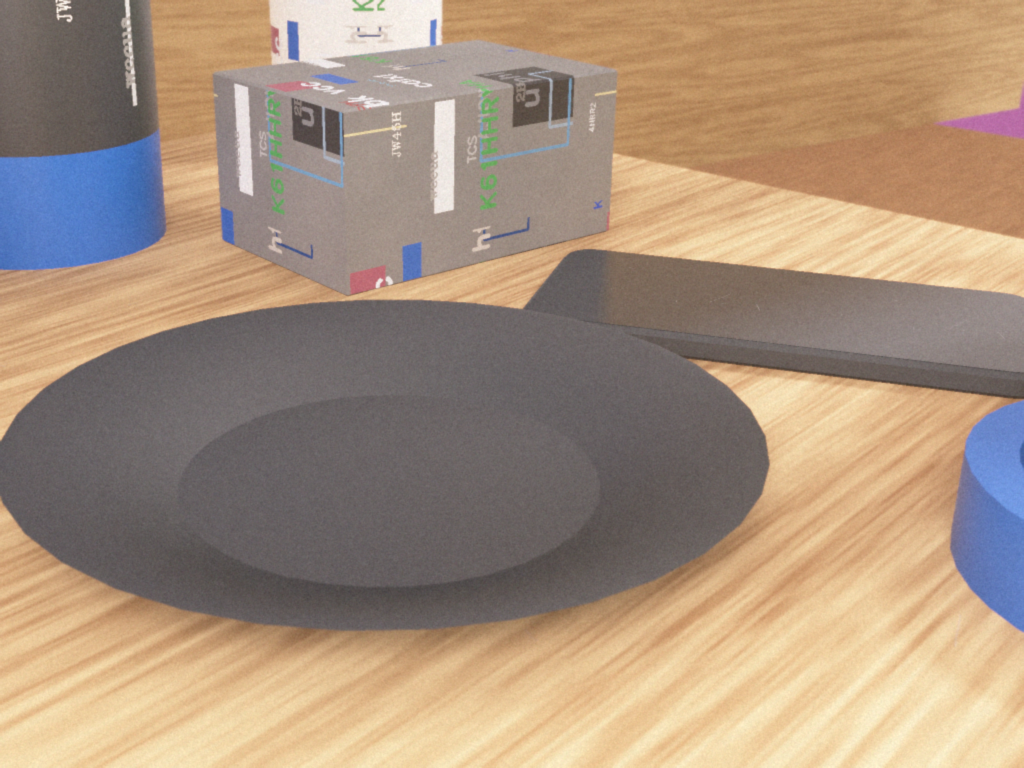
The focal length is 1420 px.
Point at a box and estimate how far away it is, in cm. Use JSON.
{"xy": [412, 160], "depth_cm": 47.8}
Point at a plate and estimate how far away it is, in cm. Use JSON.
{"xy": [382, 465], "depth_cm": 35.2}
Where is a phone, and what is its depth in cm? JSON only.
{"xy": [798, 320], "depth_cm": 44.4}
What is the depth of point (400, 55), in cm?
54.6
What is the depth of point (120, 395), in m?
0.363
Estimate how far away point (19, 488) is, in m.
0.306
